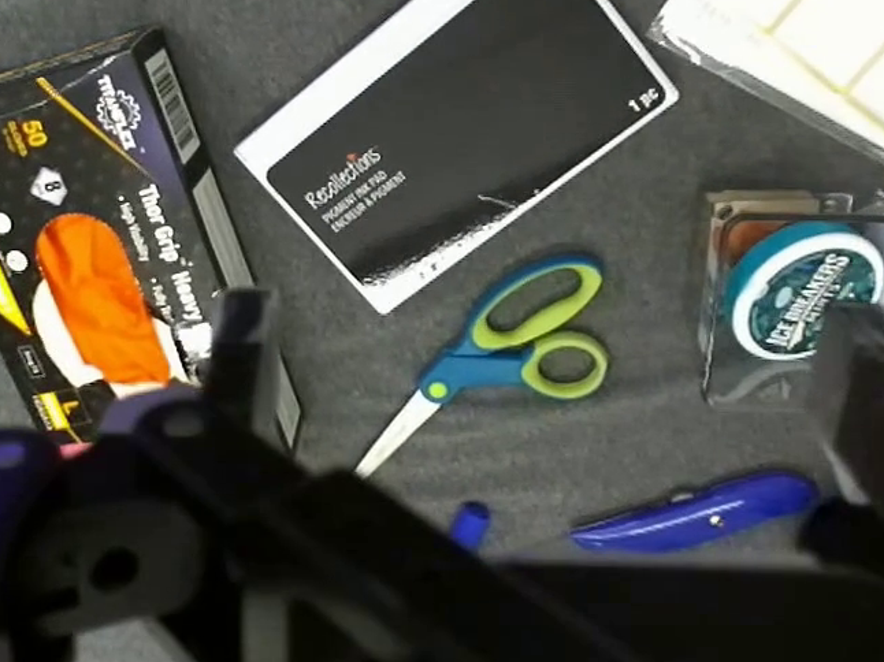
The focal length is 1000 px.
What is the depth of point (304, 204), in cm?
54.9
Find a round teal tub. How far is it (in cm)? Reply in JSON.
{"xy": [799, 293], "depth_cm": 49.7}
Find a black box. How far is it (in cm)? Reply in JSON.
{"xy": [95, 226], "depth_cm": 50.1}
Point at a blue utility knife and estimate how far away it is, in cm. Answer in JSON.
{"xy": [697, 516], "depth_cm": 59.5}
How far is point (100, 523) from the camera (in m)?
0.11
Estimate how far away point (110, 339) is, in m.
0.52
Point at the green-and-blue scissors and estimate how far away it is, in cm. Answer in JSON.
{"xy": [478, 368], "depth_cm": 57.2}
